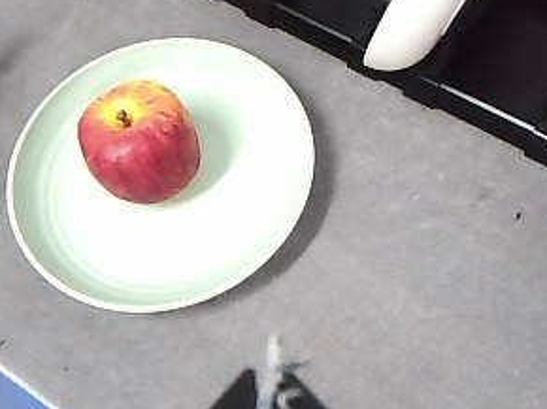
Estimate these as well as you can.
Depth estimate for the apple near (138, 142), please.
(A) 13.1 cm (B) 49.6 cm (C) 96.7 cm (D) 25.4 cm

(B) 49.6 cm

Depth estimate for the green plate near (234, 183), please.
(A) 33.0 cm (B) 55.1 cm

(B) 55.1 cm

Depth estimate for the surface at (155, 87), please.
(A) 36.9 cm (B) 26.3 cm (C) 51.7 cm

(C) 51.7 cm

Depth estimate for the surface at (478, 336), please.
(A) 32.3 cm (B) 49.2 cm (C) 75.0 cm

(B) 49.2 cm

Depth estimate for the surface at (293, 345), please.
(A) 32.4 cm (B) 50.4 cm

(B) 50.4 cm

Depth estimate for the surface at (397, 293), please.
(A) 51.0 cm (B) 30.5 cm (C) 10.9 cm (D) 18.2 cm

(A) 51.0 cm

